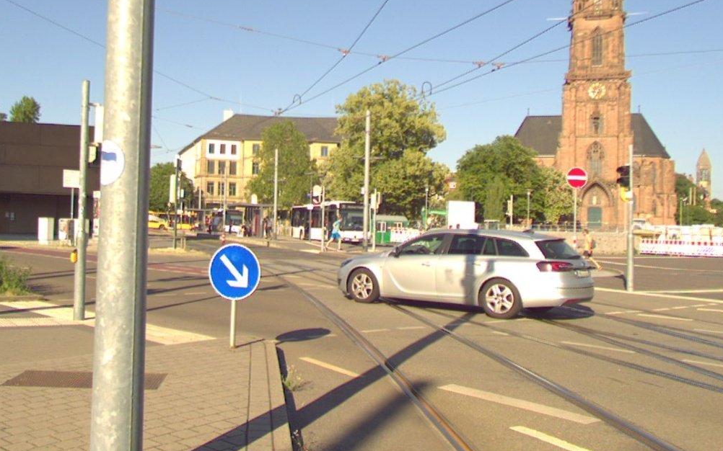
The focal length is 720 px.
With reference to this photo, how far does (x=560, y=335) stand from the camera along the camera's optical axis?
36.3ft

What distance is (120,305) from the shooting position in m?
12.9

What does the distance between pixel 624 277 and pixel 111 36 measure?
1065 centimetres

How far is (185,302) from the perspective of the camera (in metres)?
13.4

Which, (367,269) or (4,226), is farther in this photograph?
(4,226)

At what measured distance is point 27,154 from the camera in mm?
46206

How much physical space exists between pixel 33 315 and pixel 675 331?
996 centimetres

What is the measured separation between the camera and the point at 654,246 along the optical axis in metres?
54.1

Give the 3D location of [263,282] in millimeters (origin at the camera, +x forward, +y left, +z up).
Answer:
(18717, 2580, -1446)

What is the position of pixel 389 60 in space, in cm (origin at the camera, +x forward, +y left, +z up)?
(1738, -62, 385)

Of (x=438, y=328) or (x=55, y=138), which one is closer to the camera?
(x=438, y=328)

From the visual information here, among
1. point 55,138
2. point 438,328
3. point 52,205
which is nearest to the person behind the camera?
point 438,328

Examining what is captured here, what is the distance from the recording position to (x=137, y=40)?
3152mm

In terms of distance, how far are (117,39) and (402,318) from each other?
9159mm

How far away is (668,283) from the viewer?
2367 centimetres

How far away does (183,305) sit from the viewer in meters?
13.1

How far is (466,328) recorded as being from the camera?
11236 millimetres

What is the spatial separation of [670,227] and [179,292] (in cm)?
6706

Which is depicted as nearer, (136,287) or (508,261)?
(508,261)

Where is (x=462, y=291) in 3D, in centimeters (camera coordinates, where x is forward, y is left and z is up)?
(1268, -167, -109)

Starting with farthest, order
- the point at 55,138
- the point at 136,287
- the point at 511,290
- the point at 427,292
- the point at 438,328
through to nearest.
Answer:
the point at 55,138, the point at 136,287, the point at 427,292, the point at 511,290, the point at 438,328

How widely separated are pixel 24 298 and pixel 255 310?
4371 mm

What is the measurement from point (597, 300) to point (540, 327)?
3.07ft
